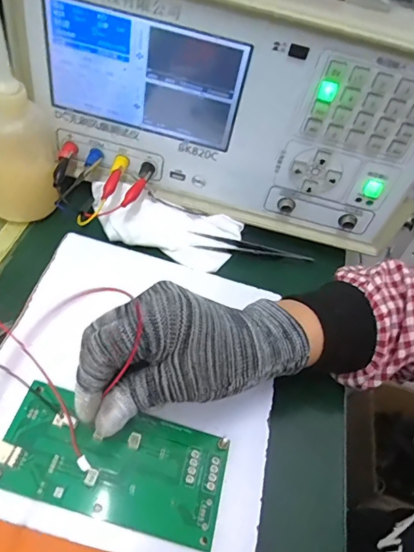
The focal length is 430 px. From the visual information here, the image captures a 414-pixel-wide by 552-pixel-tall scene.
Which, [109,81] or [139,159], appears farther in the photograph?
[139,159]

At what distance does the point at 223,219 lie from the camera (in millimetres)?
416

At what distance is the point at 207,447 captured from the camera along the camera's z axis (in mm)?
280

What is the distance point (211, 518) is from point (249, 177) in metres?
0.322

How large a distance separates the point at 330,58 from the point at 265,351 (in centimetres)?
21.1

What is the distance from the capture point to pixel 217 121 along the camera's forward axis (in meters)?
0.362

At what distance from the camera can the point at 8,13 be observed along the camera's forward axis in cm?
32.0

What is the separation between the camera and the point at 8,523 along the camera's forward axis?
0.233 metres

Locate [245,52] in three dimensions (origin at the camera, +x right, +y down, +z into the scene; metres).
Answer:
(0.028, -0.162, 0.314)

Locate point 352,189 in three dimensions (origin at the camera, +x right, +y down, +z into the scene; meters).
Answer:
(0.127, -0.076, 0.383)

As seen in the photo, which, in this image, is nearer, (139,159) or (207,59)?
(207,59)

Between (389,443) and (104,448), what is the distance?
853mm

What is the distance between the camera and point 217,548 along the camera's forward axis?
25.0cm

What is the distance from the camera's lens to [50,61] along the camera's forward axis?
13.62 inches

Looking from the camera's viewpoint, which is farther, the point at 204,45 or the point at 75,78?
the point at 75,78

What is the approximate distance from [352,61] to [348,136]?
56mm

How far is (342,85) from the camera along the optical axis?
0.318 meters

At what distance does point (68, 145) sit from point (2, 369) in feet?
0.702

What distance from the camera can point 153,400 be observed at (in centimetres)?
25.1

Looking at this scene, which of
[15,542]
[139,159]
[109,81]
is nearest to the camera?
[15,542]

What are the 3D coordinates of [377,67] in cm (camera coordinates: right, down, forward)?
(12.0, -14.7, 30.7)

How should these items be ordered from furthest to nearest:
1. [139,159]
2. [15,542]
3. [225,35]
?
[139,159], [225,35], [15,542]

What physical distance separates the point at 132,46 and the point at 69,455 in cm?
29.2
